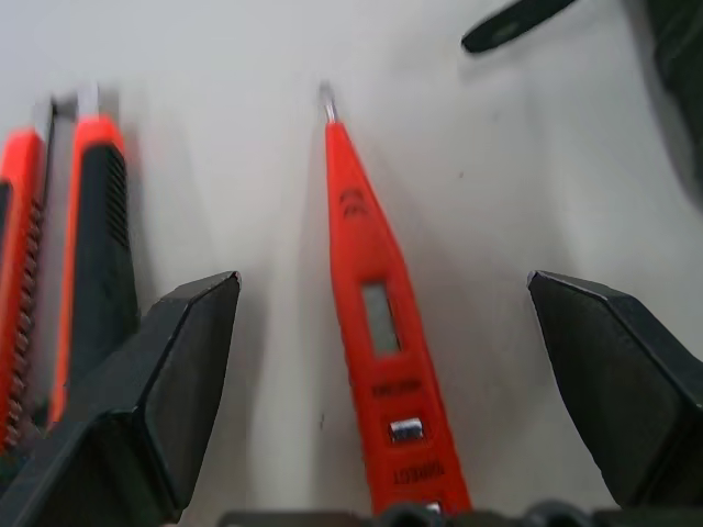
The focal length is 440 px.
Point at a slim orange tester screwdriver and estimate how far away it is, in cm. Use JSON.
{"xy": [411, 461], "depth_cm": 8.0}
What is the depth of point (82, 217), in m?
0.10
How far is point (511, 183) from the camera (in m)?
0.11
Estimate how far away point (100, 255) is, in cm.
9.8
